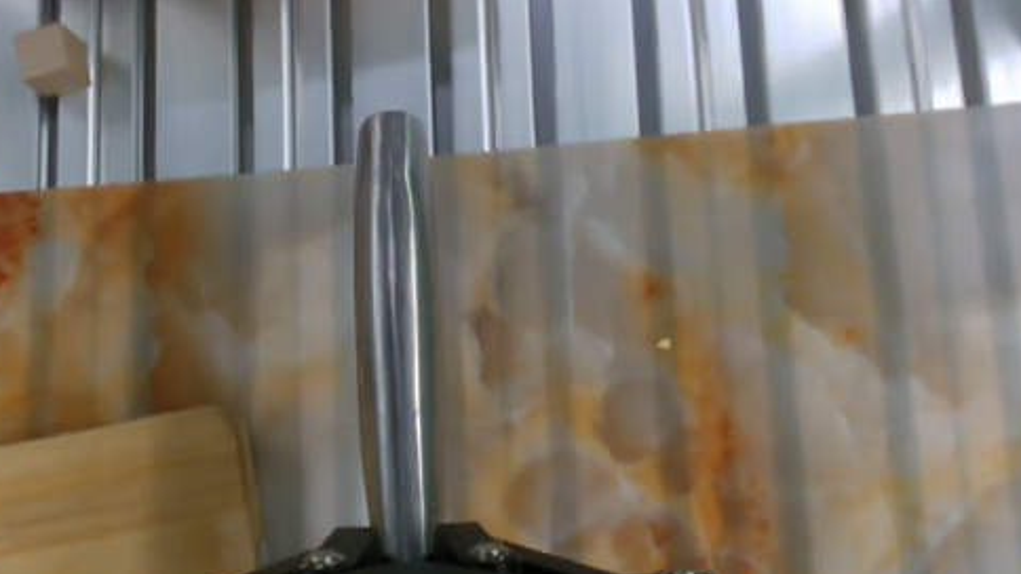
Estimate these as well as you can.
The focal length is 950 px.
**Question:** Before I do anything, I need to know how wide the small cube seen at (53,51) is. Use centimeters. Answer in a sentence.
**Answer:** The small cube seen at (53,51) is approximately 2.5 cm in width.

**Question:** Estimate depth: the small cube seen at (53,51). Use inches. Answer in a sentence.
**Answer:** In camera coordinates, the small cube seen at (53,51) has a depth of 14.7 in.

